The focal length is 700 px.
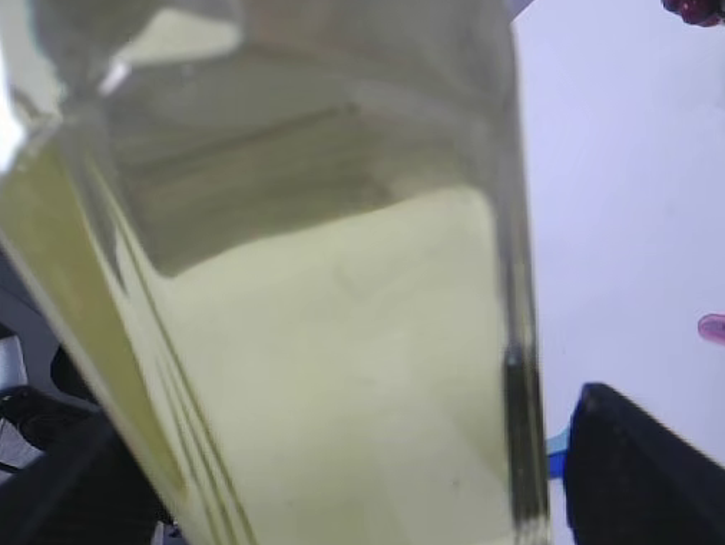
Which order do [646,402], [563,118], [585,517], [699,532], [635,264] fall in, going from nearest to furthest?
[699,532] < [585,517] < [646,402] < [635,264] < [563,118]

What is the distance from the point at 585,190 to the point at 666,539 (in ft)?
1.43

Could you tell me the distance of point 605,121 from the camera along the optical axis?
52.6 centimetres

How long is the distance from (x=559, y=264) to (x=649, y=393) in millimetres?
125

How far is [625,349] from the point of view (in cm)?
39.6

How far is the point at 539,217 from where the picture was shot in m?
0.52

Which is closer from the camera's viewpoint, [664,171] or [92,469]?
[92,469]

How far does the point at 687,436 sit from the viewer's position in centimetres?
34.3

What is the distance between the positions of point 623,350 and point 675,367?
1.29 inches

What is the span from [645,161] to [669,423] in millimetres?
195

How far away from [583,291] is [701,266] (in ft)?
0.23

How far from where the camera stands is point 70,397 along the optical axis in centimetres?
42.5

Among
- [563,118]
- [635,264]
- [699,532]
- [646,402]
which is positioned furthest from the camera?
[563,118]

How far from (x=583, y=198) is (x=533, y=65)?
207mm

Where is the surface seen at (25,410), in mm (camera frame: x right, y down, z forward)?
(-199, 82, 421)

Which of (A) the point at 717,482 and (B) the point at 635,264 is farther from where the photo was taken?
(B) the point at 635,264

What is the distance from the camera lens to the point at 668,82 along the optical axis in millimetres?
502

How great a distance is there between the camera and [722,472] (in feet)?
0.29

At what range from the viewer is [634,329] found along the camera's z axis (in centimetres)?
40.0

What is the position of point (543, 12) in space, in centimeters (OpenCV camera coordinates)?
(17.9, -25.7, 69.3)

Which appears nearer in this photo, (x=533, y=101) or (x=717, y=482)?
(x=717, y=482)

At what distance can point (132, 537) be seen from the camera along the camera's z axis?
4.24 inches

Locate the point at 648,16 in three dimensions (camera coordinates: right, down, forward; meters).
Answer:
(0.230, -0.206, 0.566)
